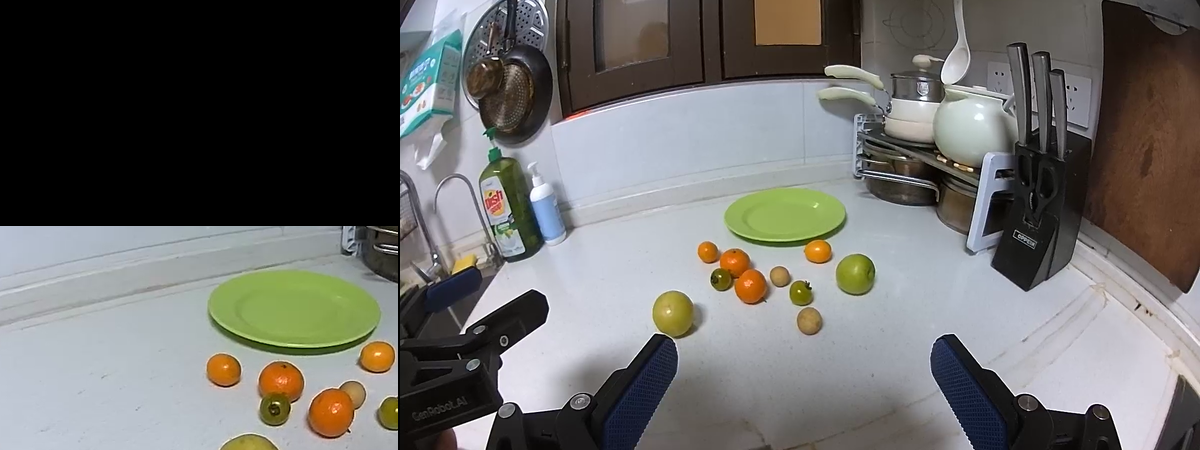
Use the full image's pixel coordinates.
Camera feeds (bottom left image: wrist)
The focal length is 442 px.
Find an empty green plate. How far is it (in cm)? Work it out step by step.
Pixel: (294, 311)
Opposite edges: (207, 311), (380, 311)
Span in the image = 380 - 207 = 173 px
Physical span ~ 22.3 cm
Distance = focal length * physical span / span in the image = 442 * 22.3 / 173 = 57.0 cm
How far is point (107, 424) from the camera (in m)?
0.390
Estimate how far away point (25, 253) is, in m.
0.558
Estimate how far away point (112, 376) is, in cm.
45.7
